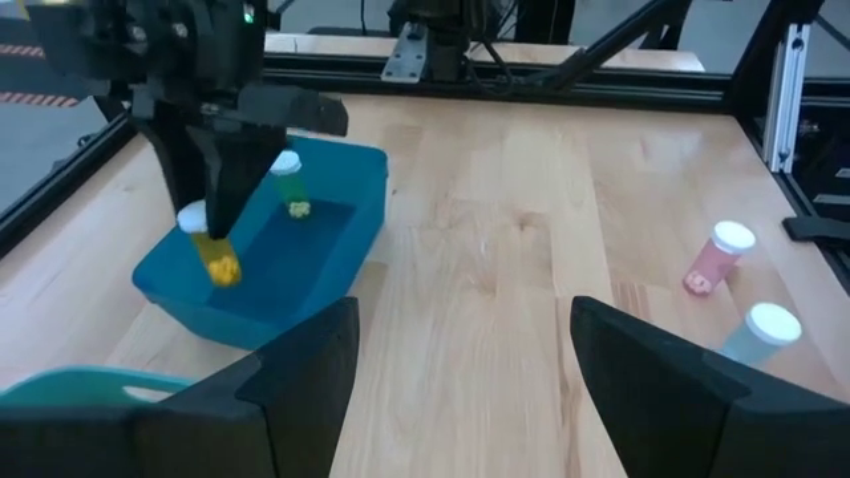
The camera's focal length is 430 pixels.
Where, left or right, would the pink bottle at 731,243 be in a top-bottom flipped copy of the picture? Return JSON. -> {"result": "right"}
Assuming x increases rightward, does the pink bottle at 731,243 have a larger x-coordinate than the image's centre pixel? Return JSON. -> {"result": "yes"}
